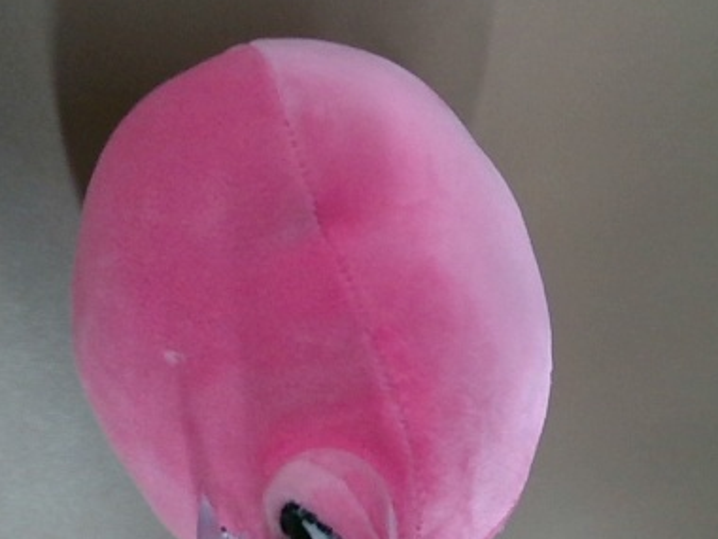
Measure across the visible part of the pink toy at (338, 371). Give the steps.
Physical size ~ 11.1 cm
Edges: (141, 487), (533, 258)
Size in pixels = sqrt((533 - 141)**2 + (487 - 258)**2) = 454 px
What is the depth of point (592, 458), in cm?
49.6
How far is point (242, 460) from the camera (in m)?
0.149
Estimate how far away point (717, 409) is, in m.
0.530
